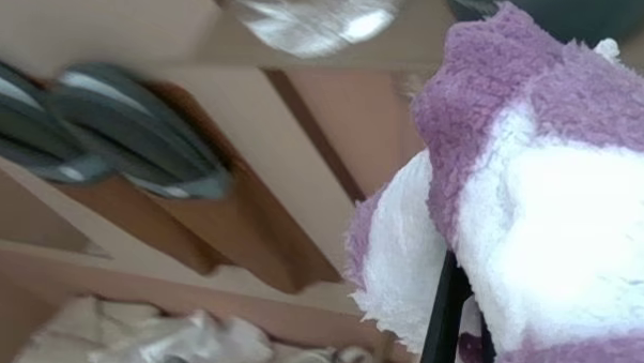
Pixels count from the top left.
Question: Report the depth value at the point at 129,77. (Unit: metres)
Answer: roughly 0.528 m

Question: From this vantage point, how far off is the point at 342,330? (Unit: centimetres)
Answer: roughly 81.4 cm

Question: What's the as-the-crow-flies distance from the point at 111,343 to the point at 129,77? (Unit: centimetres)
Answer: roughly 62.8 cm

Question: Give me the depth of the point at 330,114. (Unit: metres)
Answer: roughly 0.503 m

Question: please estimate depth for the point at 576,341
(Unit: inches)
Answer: roughly 3.0 in

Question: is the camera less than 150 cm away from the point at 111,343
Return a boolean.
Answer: true

